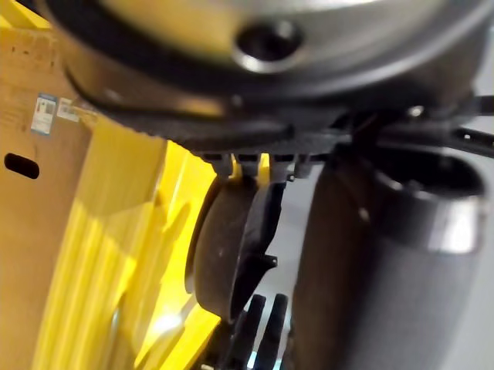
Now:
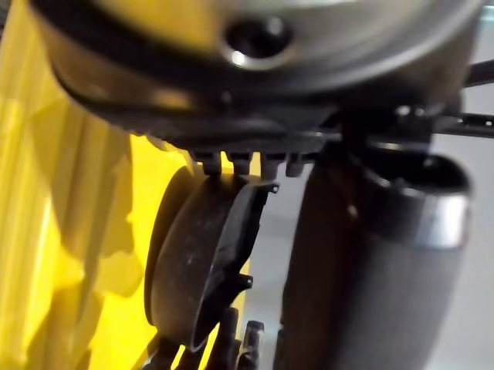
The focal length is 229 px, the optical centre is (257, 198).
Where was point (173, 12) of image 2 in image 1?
moved
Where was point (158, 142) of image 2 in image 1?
hidden
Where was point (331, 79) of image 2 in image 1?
moved
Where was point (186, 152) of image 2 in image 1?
hidden
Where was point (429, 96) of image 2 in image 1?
on the gripper
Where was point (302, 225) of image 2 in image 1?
on the gripper
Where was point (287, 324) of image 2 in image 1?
on the gripper
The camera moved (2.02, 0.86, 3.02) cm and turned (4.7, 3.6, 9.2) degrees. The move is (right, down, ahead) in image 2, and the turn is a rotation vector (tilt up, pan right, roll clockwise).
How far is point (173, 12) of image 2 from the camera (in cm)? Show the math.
Same point in image 1: it moved, so can't triangulate
Depth ≈ 3.8 cm
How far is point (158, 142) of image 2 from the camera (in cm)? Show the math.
Same point in image 1: hidden, so can't triangulate
Depth ≈ 14.1 cm
